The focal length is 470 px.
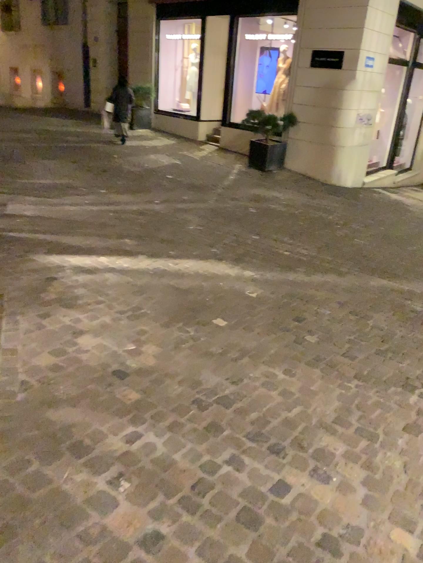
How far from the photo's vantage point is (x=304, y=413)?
229cm

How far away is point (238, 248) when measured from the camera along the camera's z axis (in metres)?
4.84

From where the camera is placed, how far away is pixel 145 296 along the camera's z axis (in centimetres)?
339

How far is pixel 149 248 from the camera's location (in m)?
4.43

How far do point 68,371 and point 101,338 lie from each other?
15.6 inches

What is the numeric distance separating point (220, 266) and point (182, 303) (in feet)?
3.18

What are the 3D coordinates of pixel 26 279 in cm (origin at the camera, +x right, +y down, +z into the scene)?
(-134, 3, 340)

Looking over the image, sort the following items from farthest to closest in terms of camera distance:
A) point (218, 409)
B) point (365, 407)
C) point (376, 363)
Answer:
point (376, 363) > point (365, 407) > point (218, 409)

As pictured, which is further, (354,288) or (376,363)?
(354,288)

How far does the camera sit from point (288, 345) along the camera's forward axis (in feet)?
9.84

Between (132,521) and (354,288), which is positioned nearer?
(132,521)

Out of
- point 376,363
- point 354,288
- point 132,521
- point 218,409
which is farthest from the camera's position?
point 354,288

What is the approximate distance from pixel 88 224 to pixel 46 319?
213cm

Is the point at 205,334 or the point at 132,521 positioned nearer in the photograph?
the point at 132,521

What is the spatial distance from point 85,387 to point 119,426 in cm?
34

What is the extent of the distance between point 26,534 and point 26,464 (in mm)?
312

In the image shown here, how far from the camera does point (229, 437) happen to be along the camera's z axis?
2.05 metres

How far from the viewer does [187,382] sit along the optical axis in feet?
7.93

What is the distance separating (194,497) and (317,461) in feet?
1.89

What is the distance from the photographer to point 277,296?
3.77 m

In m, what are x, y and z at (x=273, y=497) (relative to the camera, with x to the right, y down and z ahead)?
(0.23, 0.83, 1.75)

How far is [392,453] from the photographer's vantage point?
2.10 meters

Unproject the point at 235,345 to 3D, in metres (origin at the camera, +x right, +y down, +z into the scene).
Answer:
(0.15, 0.43, 2.89)
